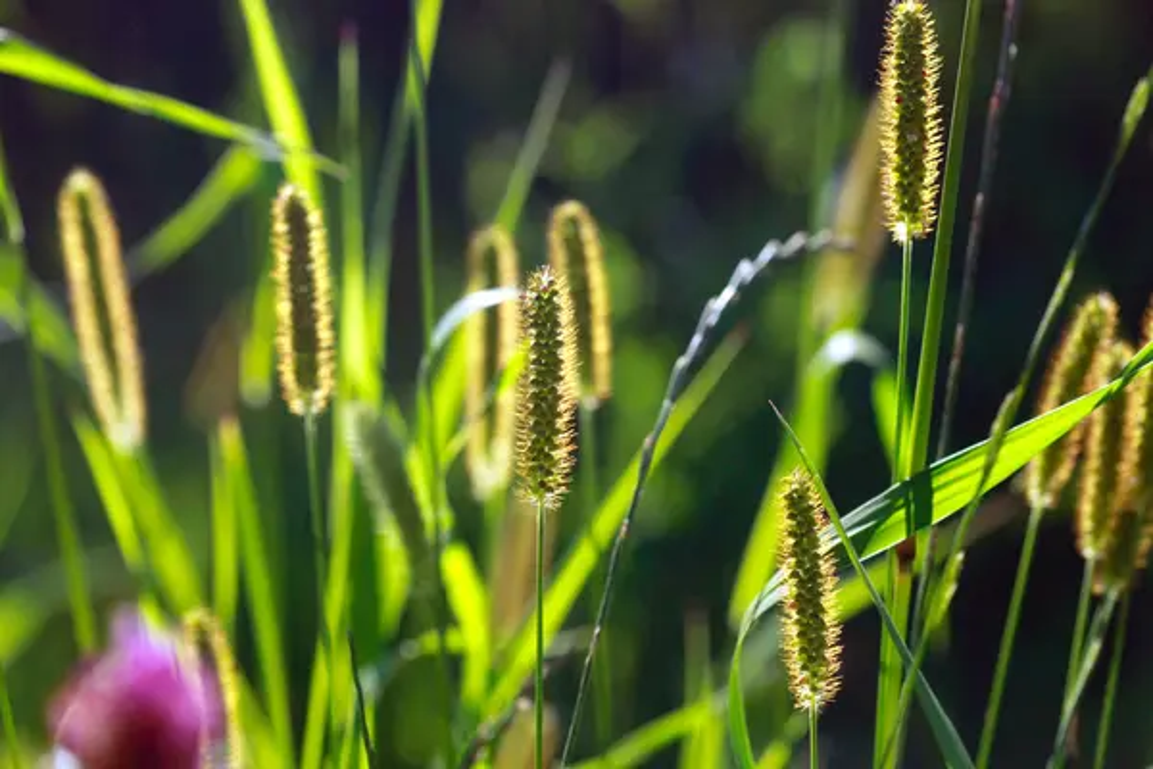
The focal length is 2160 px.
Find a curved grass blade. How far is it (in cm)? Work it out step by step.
Pixel: (600, 533)
Edge pixels: (485, 710), (731, 337)
Size in the image = sqrt((731 - 485)^2 + (710 - 337)^2) = 447 px
True size ≈ 11.4 cm
Distance from the camera = focal length * true size / size in the image = 2160 * 11.4 / 447 = 55.1 cm
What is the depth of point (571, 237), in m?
0.52
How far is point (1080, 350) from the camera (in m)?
0.48
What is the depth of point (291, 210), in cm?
47.1
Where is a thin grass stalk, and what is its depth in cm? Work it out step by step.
Pixel: (1040, 333)
Edge pixels: (902, 714), (1144, 85)
Size in the image = sqrt((1144 - 902)^2 + (714 - 85)^2) = 674 px
True size ≈ 13.1 cm
Distance from the camera = focal length * true size / size in the image = 2160 * 13.1 / 674 = 42.0 cm
